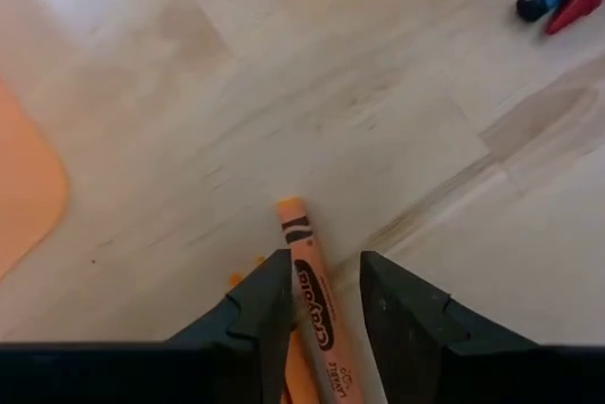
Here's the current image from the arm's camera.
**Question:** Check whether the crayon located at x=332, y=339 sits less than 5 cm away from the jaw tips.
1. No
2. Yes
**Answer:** 2

